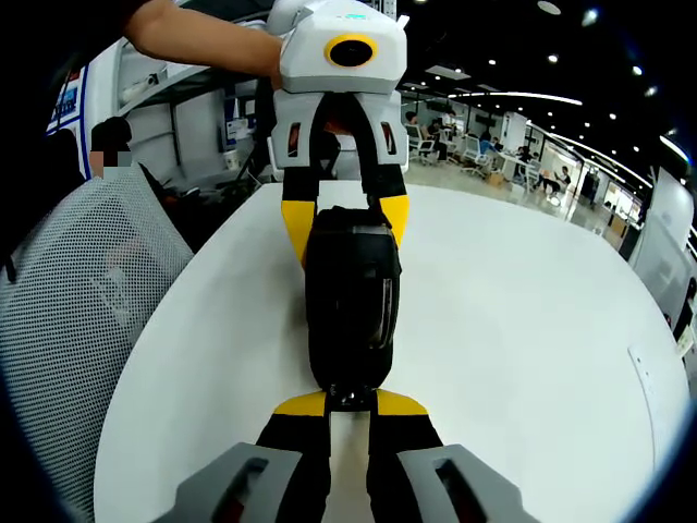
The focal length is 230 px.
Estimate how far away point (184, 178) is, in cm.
101.3
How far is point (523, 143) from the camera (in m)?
3.343
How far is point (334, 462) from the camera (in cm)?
9.6
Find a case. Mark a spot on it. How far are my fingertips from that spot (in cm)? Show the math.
Where the fingertips would meet: at (358, 382), depth ~ 12.5 cm
Case: at (351, 295), depth ~ 10.3 cm
Forward = object depth - fingertip depth = 10.3 - 12.5 = -2.2 cm
Right of the fingertips ~ -0.4 cm
Down from the fingertips ~ -5.3 cm
Distance = sqrt(forward**2 + right**2 + down**2) = sqrt((-2.2)**2 + (-0.4)**2 + (-5.3)**2) = 5.8 cm
